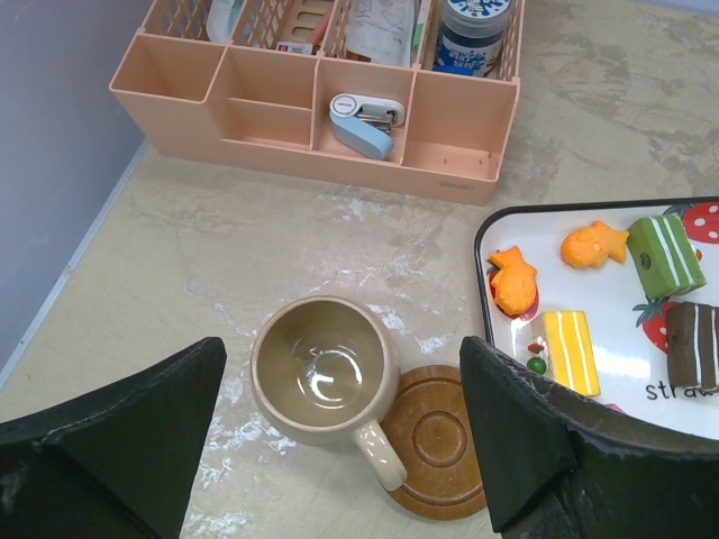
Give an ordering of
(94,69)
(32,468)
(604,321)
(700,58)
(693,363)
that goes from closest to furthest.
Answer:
(32,468) → (693,363) → (604,321) → (94,69) → (700,58)

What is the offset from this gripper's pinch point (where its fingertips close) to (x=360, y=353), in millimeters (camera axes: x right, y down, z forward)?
(4, 37, 189)

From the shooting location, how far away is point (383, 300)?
374mm

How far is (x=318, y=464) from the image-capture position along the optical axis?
0.330 meters

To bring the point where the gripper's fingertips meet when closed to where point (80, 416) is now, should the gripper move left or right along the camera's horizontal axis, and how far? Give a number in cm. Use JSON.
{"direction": "left", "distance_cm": 4.5}

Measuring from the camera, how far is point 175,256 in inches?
15.48

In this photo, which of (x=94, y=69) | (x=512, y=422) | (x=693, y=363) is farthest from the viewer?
(x=94, y=69)

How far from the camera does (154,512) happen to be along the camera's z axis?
9.8 cm

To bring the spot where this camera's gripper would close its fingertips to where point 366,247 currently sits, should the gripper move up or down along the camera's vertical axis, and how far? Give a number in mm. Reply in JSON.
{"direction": "up", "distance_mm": 48}

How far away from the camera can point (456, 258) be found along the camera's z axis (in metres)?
0.385

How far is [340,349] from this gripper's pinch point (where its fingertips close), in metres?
0.203

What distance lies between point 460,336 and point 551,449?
0.288 m

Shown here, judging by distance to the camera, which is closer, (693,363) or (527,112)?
(693,363)

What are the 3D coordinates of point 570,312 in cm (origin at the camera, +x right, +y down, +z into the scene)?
(15.8, 3.0, 33.5)

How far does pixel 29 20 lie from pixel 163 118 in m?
0.123

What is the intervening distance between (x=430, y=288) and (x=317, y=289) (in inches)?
3.85

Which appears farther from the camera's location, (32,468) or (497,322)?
(497,322)

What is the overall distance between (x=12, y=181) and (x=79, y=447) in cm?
40.1

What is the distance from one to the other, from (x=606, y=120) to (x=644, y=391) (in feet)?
0.870

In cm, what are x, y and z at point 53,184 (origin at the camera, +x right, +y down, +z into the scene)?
(-28.9, -8.2, 40.0)

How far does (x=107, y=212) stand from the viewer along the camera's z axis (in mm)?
424

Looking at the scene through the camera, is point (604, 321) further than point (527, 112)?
No

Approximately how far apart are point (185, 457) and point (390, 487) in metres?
0.183

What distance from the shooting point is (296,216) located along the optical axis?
404 millimetres

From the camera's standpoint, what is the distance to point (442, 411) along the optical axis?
1.098 feet

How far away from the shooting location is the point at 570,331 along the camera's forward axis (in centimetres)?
33.0

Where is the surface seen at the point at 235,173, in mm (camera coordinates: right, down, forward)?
(-126, -97, 422)
